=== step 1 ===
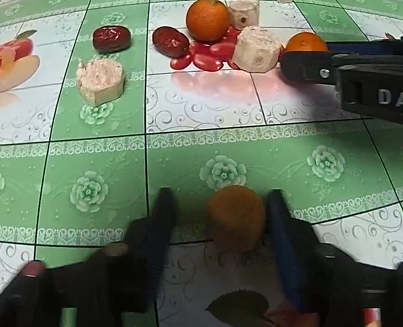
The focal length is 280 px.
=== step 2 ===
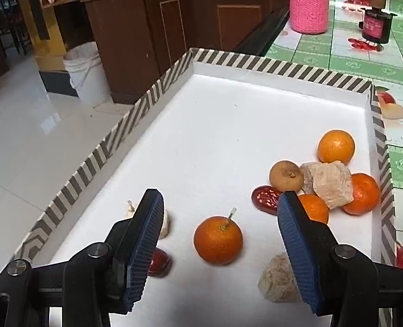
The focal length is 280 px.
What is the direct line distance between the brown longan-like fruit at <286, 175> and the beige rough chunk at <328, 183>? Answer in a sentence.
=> It comes to 1.3 in.
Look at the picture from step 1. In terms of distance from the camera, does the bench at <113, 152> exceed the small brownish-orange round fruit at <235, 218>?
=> yes
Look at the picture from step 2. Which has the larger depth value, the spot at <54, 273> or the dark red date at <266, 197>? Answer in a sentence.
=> The dark red date at <266, 197> is more distant.
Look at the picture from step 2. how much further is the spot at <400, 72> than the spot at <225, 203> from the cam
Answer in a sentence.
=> It's 4.8 in farther away.
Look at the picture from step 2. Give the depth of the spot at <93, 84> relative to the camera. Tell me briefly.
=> About 67.3 in.
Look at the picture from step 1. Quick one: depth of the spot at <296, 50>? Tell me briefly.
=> Close to 6.2 in.
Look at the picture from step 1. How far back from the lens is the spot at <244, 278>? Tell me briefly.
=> Approximately 4.5 in.
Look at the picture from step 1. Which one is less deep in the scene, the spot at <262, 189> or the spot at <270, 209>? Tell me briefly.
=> the spot at <270, 209>
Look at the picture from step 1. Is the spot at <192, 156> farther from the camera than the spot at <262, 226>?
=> yes
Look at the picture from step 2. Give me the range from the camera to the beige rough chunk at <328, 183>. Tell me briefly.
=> Around 7.5 in.
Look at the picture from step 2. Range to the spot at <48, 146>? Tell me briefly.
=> Somewhere near 61.5 in.
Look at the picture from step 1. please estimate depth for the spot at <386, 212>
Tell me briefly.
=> 5.1 in, roughly.
